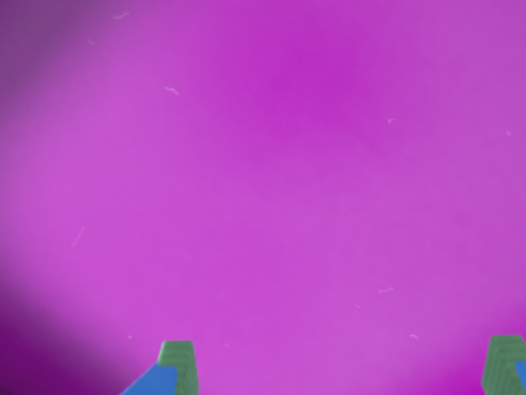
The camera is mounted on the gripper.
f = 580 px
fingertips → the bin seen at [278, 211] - 8.7 centimetres.
